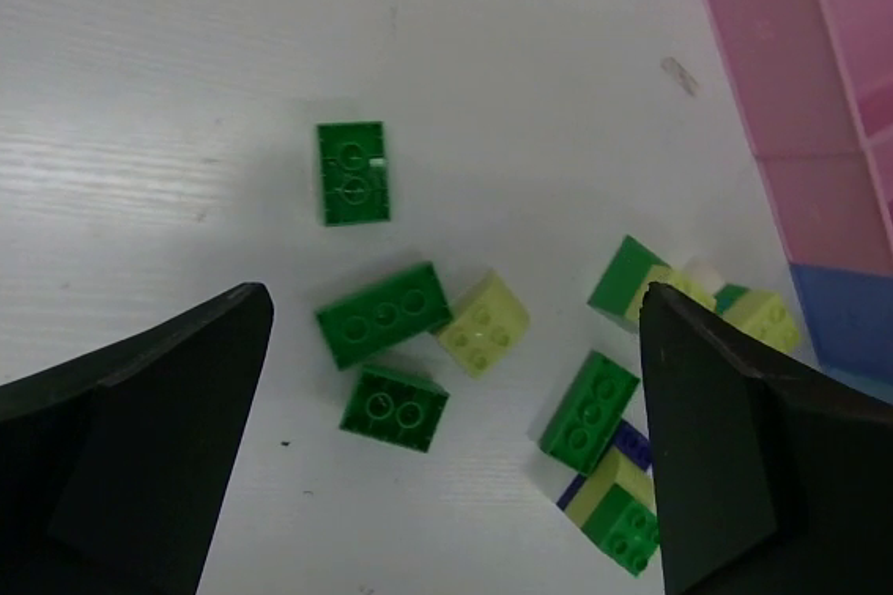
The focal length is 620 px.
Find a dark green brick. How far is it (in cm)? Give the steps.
Pixel: (392, 408)
Edge pixels: (352, 395), (438, 419)
Size in pixels = √((438 − 352)² + (419 − 395)²) = 89 px
True size ≈ 4.6 cm
Distance = focal length × true size / size in pixels = 620 × 4.6 / 89 = 32.0 cm
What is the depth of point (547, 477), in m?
0.35
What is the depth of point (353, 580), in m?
0.32
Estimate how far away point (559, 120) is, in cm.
34.3
